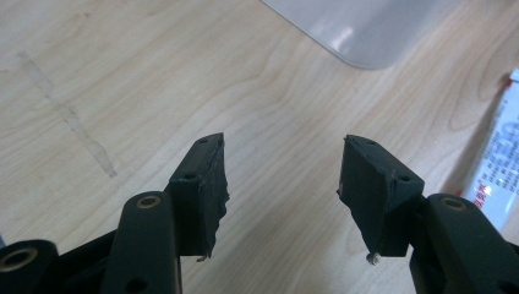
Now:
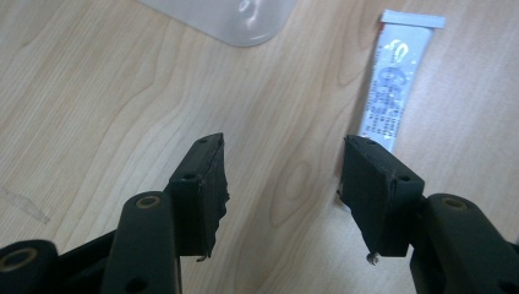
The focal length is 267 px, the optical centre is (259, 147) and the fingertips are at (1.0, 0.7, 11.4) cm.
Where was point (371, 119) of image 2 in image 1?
[490, 168]
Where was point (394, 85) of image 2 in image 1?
out of view
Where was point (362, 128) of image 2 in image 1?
[478, 174]
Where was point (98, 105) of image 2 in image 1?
[199, 82]
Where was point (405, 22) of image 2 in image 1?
out of view
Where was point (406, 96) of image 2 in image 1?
out of view
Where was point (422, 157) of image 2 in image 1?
out of view
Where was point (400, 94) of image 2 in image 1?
out of view
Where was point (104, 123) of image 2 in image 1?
[200, 99]
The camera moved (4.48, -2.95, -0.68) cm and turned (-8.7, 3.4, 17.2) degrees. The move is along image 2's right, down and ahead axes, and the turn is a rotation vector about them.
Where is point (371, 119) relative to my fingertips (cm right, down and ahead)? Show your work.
In image 1: (490, 168)
Lens distortion: small
Without the rotation = (490, 168) rotated by (8.7, -3.4, -17.2) degrees = (458, 63)
Parallax in x = 458 - 371 = 87 px
Pixels from centre = 458 - 259 = 199 px
Depth = (focal length · move right - pixels from centre · move ahead) / parallax = (267 · 4.48 - 199 · (-0.68)) / 87 = (1196.16 - (-135.32)) / 87 = 1331.48 / 87 = 15.3 cm
Right of the camera = (x - centre x) · depth / focal length = (371 - 259) · 15.3 / 267 = 6.4 cm
Down from the camera = (y - centre y) · depth / focal length = (119 - 147) · 15.3 / 267 = -1.6 cm
Offset = (right, down, depth) - fingertips = (6.4, -1.6, 15.3) - (1.0, 0.7, 11.4) = (5.4, -2.3, 3.9) cm
Would closing now pinch that exact spot? no
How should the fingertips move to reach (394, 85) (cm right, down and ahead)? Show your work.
In image 1: out of view, so can't triangulate
Depth by eye ≈ 15.3 cm
Right of the camera = (x - centre x) · depth / focal length = (394 - 259) · 15.3 / 267 = 7.7 cm
Down from the camera = (y - centre y) · depth / focal length = (85 - 147) · 15.3 / 267 = -3.6 cm
Offset = (right, down, depth) - fingertips = (7.7, -3.6, 15.3) - (1.0, 0.7, 11.4) = (6.7, -4.3, 3.9) cm
Would closing now pinch that exact spot? no
